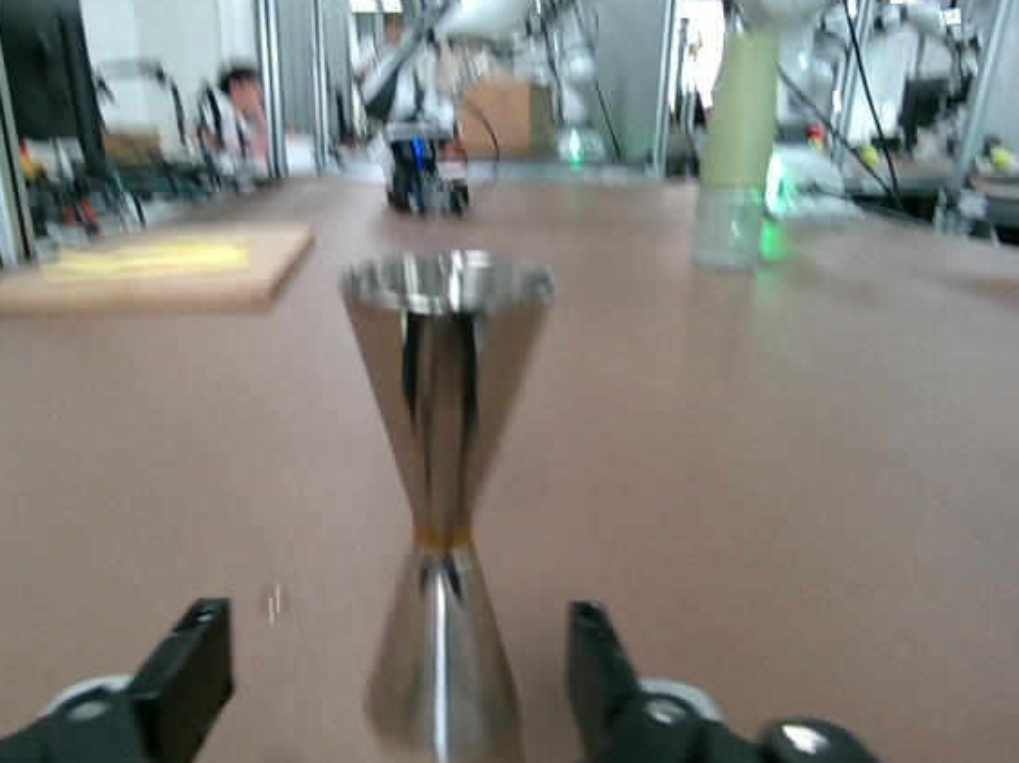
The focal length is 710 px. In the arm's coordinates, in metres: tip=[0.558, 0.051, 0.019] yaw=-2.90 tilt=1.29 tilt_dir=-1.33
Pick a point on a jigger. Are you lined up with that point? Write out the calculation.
Jigger: pixel (445, 325)
Spot straight below the gripper: (404, 729)
Error right in the image ≈ 0.012 m
Error up in the image ≈ 0.009 m
Image right, in the arm's axes = (cos(yaw), sin(yaw)) = (cos(-2.90), sin(-2.90)) = (-0.971, -0.239)
Image up, in the arm's axes = (-sin(yaw), cos(yaw)) = (0.239, -0.971)
Move = error right · image right + error up · image up = 0.012 · (-0.971, -0.239) + 0.009 · (0.239, -0.971) = (-0.010, -0.012) m
Target = tip + move = (0.558, 0.051) + (-0.010, -0.012) = (0.548, 0.039) m
Distance to move = √((-0.010)² + (-0.012)²) = 0.016 m
Lined up (within 0.02 m)? 0.016 < 0.02, so yes
